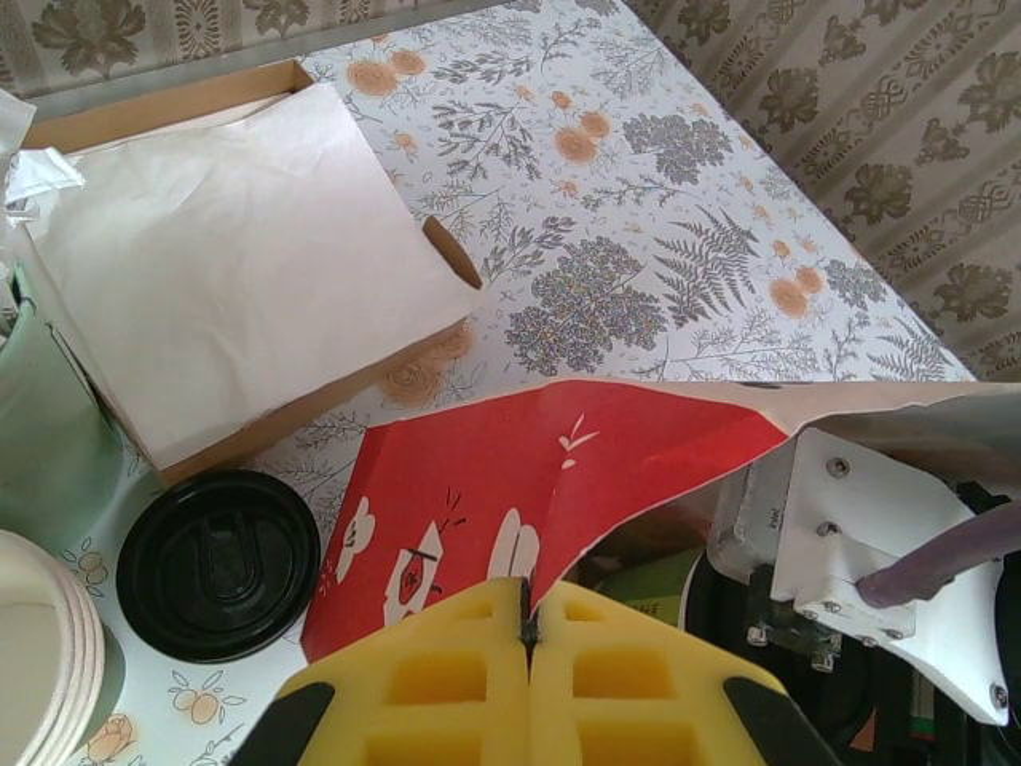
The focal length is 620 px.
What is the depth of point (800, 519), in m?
0.16
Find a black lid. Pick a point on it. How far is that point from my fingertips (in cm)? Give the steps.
Where the fingertips would meet: pixel (527, 611), depth ≈ 9.4 cm
Black lid: pixel (217, 567), depth ≈ 30.4 cm
Ahead = object depth − fingertip depth = 30.4 − 9.4 = 21.0 cm
Right of the fingertips ≈ -14.9 cm
Down from the fingertips ≈ 5.6 cm
Total distance = √(ahead² + right² + down²) = √(21.0² + (-14.9)² + 5.6²) = 26.4 cm
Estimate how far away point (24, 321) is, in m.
0.20
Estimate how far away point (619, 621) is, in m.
0.08
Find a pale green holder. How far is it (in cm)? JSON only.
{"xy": [61, 454], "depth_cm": 25.5}
